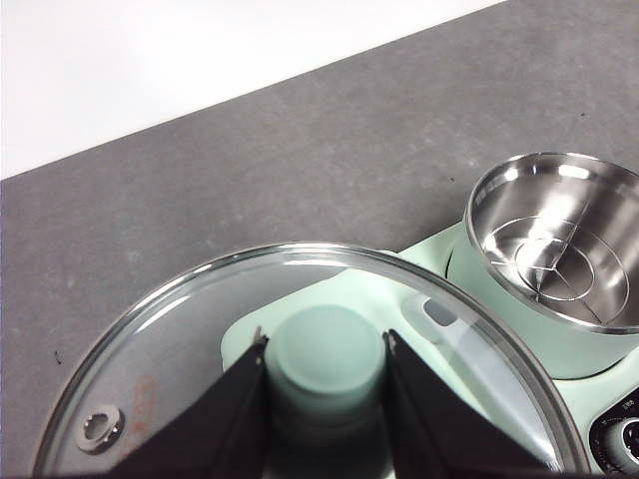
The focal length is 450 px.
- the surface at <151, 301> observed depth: 0.167m
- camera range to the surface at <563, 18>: 0.753m
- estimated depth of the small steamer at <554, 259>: 0.388m
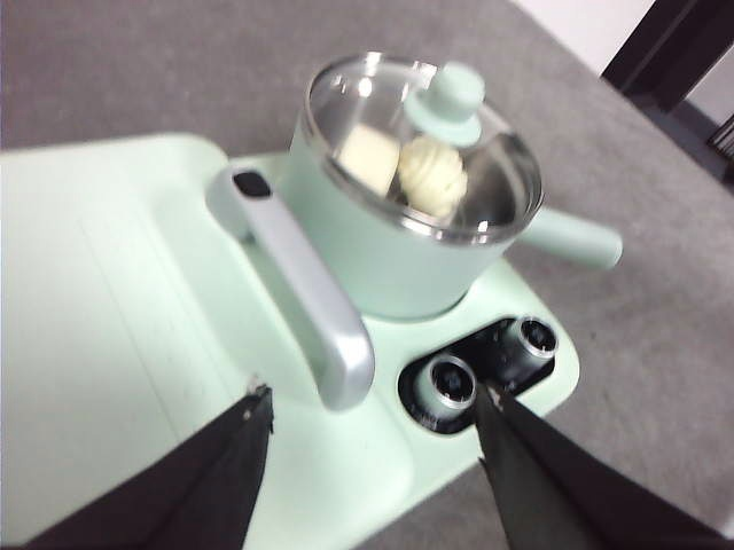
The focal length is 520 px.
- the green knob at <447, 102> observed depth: 0.290m
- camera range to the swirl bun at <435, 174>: 0.325m
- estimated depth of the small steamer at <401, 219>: 0.265m
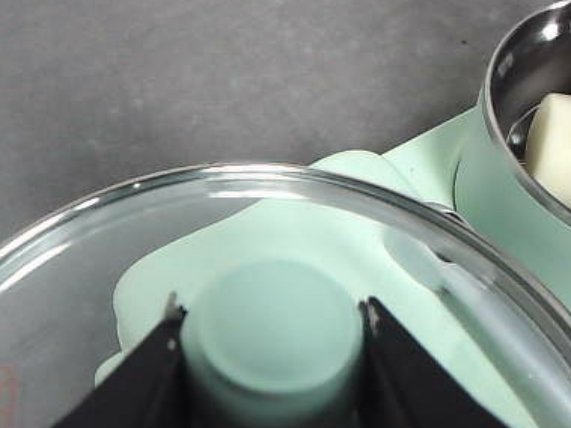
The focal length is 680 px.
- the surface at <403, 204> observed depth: 0.192m
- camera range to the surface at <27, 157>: 0.483m
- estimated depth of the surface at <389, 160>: 0.415m
